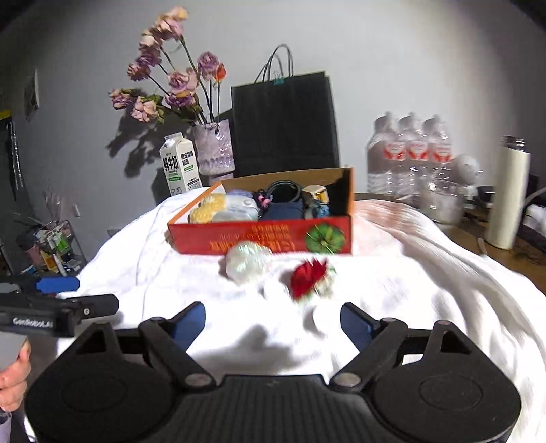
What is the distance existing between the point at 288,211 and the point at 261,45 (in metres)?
0.515

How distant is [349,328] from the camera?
0.116m

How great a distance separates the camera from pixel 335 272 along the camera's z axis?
1.063 feet

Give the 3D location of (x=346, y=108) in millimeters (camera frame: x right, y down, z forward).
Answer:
(187, -356, 572)

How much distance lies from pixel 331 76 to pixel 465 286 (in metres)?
0.579

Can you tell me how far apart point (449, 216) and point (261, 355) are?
356 mm

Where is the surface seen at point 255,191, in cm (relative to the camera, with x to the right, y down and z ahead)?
(-4.7, -13.0, 59.7)

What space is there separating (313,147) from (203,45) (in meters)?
0.500

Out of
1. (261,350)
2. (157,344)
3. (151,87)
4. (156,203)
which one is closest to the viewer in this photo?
(157,344)

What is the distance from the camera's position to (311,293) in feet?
0.981

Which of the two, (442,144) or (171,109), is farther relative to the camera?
(171,109)

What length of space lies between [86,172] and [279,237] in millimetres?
1316

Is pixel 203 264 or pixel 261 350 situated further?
pixel 203 264

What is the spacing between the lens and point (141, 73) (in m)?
0.498

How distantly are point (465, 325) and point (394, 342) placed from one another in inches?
8.36

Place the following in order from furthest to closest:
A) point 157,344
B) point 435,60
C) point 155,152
1. point 155,152
2. point 435,60
3. point 157,344

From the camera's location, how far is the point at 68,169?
3.697 ft

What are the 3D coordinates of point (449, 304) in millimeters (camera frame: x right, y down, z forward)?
(201, 68, 236)

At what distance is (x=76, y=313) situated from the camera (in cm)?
15.0

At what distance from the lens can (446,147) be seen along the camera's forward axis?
489 millimetres

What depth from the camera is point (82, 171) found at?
1.084 meters

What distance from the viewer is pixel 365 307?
27.4cm

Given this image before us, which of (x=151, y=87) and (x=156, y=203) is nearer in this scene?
(x=151, y=87)
